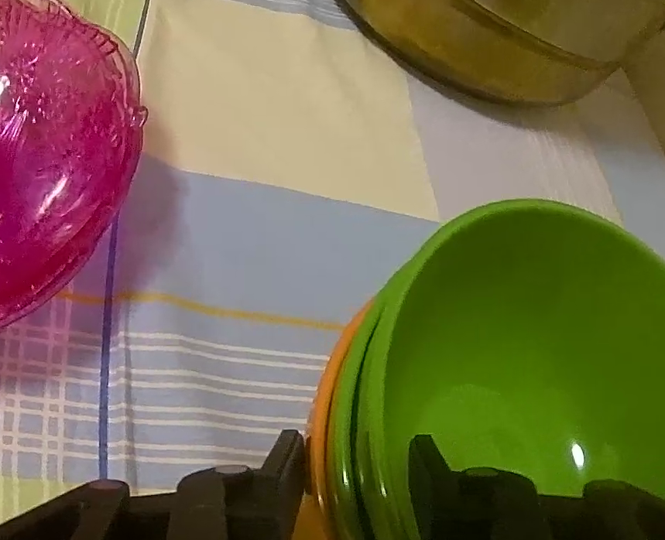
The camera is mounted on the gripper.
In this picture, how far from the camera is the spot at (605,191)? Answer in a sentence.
The spot at (605,191) lies at roughly 16 inches from the camera.
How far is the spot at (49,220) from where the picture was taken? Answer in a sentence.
The spot at (49,220) is at a depth of 8 inches.
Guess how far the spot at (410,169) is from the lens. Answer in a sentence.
The range from the camera to the spot at (410,169) is 13 inches.
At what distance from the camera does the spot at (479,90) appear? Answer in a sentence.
Looking through the camera, the spot at (479,90) is about 14 inches away.
